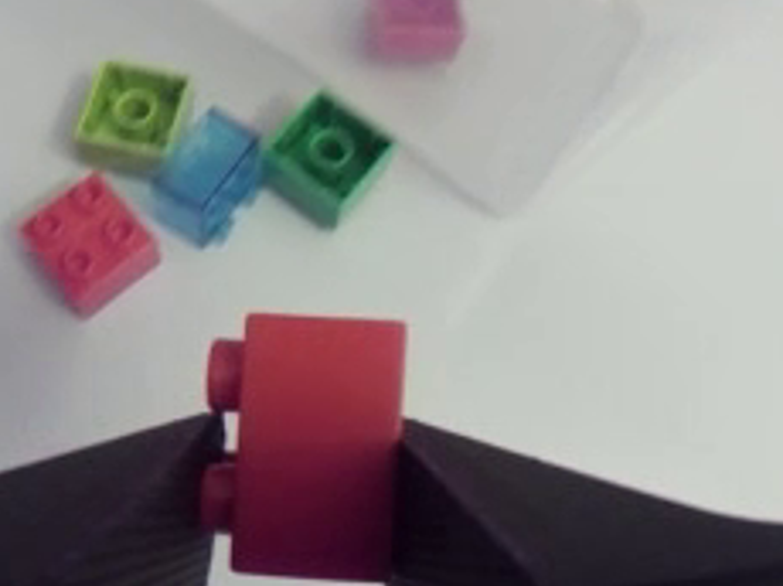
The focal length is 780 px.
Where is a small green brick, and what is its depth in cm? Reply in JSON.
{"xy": [325, 158], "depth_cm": 25.7}
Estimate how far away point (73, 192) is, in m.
0.232
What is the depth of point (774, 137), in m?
0.296
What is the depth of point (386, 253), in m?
0.256
